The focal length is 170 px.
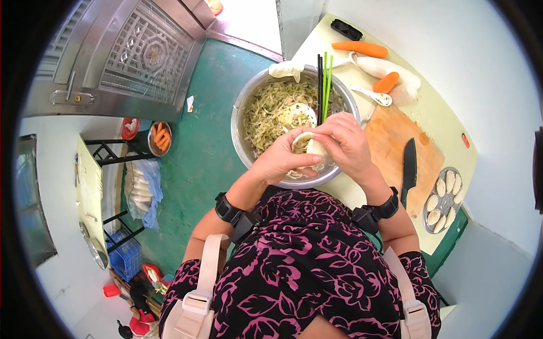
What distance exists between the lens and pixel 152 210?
1.316 meters

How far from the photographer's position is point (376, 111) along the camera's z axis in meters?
0.467

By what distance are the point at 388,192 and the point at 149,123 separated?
1738 millimetres

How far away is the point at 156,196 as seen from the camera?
4.211 feet

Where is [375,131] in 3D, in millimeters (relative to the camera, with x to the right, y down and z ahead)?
(288, -123, 479)

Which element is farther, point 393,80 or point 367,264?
point 393,80

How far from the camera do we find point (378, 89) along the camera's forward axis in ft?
1.474

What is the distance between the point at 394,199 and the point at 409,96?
0.338 m

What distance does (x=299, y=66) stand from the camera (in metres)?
0.388

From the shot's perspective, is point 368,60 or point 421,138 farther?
point 421,138

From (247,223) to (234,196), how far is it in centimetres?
5.1

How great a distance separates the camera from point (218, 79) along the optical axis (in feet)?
3.869

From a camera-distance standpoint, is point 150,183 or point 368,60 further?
point 150,183

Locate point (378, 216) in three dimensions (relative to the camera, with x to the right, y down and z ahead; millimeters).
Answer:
(181, 86, 287)

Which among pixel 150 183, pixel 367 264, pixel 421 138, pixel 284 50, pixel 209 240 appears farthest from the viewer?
pixel 150 183

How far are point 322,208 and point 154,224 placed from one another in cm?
178.8

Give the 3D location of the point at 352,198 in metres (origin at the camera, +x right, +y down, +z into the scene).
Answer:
(0.218, 0.088, 0.512)

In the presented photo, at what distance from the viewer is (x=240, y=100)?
40.8cm

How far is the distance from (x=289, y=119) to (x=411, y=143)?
0.427 meters

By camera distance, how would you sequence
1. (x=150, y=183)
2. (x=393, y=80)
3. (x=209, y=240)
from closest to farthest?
(x=209, y=240) < (x=393, y=80) < (x=150, y=183)

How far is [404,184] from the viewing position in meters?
0.486

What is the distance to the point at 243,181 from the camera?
0.278 metres

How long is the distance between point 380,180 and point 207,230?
0.330 metres
